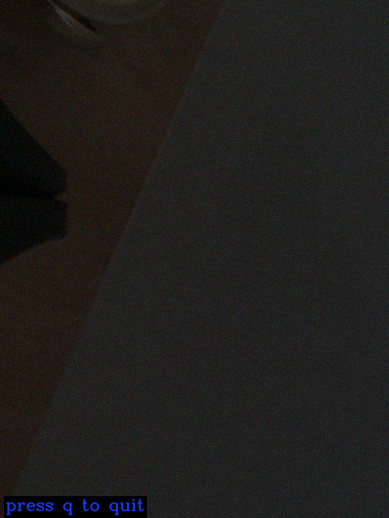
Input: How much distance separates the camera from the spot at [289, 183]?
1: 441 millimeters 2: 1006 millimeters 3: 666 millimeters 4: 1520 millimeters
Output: 1: 441 millimeters
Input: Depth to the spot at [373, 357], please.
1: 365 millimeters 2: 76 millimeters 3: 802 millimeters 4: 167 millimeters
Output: 1: 365 millimeters
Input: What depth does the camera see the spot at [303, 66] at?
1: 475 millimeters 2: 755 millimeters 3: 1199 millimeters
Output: 1: 475 millimeters
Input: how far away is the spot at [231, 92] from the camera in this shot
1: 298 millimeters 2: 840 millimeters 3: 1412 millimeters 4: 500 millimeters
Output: 4: 500 millimeters
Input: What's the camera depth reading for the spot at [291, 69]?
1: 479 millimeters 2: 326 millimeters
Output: 1: 479 millimeters
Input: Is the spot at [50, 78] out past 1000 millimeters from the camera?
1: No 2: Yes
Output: 1: No
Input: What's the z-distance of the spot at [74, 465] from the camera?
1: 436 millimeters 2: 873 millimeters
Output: 1: 436 millimeters
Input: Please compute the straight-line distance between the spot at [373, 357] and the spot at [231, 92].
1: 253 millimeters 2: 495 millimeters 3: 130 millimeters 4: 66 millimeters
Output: 1: 253 millimeters
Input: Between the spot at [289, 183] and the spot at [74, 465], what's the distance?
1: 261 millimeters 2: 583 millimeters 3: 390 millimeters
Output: 1: 261 millimeters
